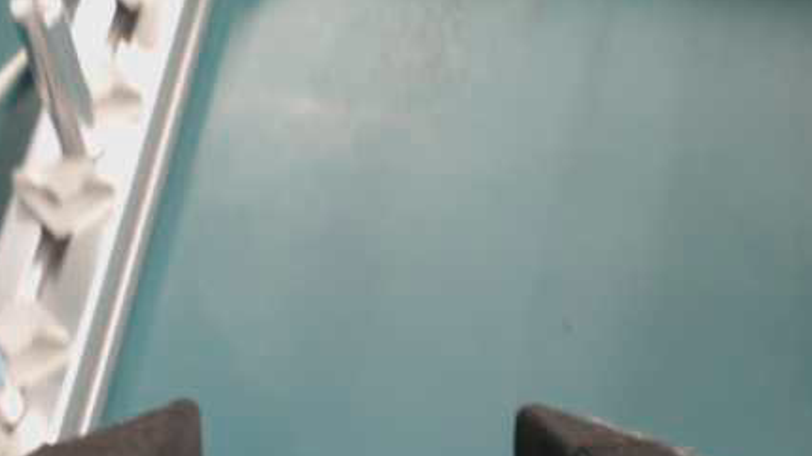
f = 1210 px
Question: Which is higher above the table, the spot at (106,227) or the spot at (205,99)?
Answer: the spot at (106,227)

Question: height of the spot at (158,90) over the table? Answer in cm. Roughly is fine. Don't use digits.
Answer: three centimetres

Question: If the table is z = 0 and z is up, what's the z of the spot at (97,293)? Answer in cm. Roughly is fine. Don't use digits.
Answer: three centimetres

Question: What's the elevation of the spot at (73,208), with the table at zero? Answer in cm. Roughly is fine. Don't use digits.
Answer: three centimetres

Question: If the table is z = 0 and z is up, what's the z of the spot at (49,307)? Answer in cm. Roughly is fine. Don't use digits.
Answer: three centimetres

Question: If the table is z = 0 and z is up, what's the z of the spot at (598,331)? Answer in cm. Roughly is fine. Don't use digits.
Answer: zero centimetres

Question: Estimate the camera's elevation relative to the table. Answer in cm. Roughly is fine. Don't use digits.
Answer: twenty-eight centimetres

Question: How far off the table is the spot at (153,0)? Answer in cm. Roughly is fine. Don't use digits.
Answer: three centimetres

